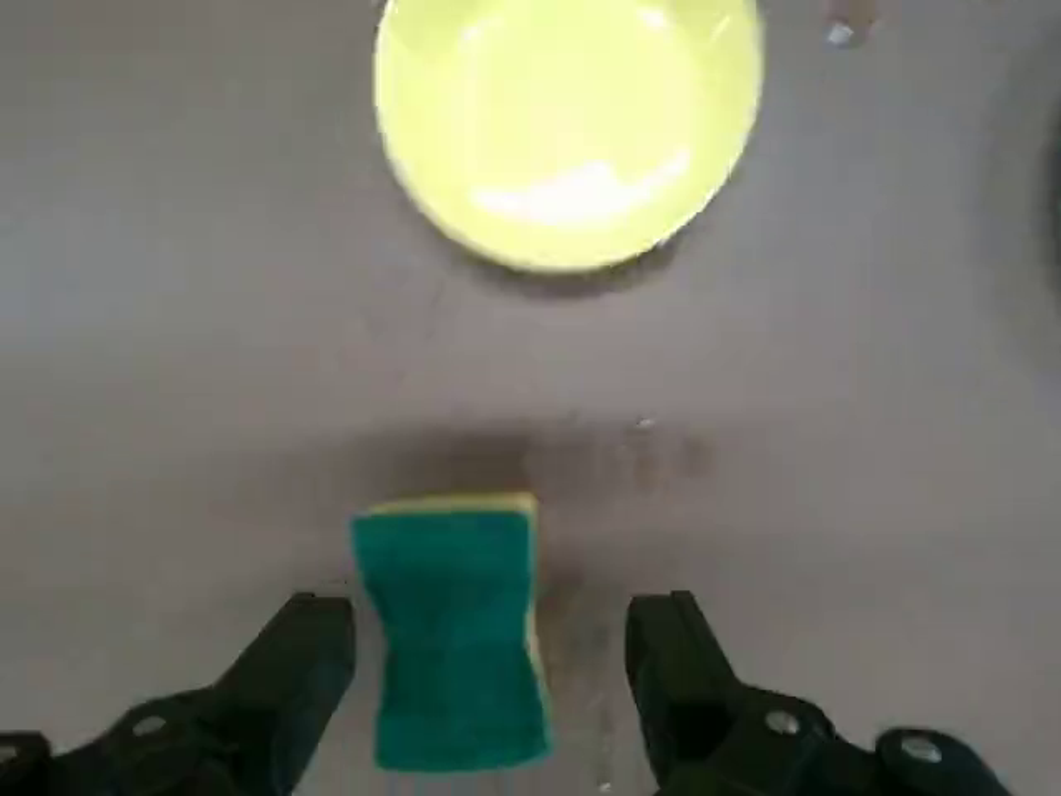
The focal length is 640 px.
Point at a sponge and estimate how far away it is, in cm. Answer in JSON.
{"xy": [455, 639], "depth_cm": 23.7}
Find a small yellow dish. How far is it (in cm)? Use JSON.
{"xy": [571, 123], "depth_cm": 23.3}
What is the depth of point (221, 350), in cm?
25.8
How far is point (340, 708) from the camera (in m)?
0.272
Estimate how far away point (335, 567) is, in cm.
26.6
